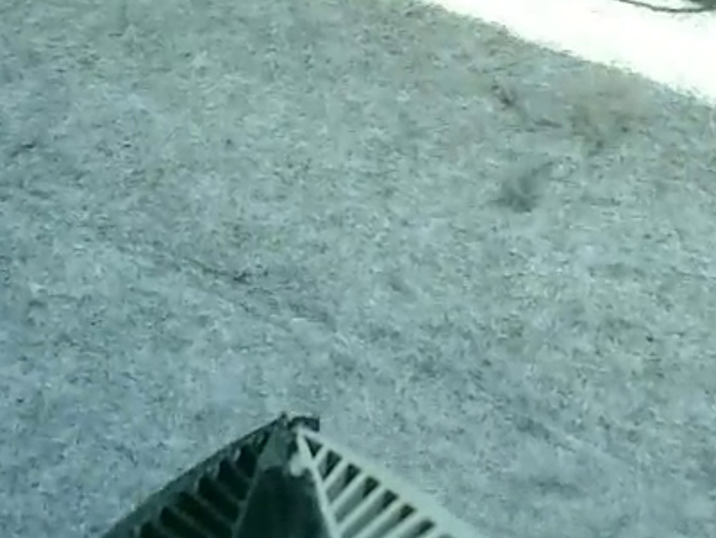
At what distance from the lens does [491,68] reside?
0.301 metres

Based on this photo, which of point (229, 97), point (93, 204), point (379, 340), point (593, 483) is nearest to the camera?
point (593, 483)

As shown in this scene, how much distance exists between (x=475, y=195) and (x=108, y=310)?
121 mm

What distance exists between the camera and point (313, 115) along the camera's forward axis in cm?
28.3

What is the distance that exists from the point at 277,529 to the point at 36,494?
112mm

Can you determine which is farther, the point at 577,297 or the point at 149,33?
the point at 149,33

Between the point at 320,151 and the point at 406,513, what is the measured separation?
18.6 centimetres

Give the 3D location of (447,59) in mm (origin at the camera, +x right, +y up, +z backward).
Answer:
(33, 77, -303)

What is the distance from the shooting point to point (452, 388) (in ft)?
0.737

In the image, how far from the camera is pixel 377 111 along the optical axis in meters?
0.286

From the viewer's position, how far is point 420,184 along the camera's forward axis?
267 millimetres

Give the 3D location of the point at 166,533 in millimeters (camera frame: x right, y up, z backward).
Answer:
(-23, -32, -96)

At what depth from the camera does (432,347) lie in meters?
0.232

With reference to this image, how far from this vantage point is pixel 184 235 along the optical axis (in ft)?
0.822

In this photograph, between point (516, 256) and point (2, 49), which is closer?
point (516, 256)

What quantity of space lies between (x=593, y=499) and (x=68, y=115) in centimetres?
20.7

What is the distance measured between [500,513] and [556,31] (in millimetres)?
192

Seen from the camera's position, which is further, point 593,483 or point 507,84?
point 507,84

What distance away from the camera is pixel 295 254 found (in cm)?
24.8

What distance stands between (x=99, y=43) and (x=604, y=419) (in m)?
0.218

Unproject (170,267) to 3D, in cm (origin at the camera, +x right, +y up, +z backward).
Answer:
(-5.7, 0.1, -24.3)

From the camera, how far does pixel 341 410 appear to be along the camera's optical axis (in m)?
0.219

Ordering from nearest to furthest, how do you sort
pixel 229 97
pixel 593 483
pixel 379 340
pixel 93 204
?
pixel 593 483, pixel 379 340, pixel 93 204, pixel 229 97
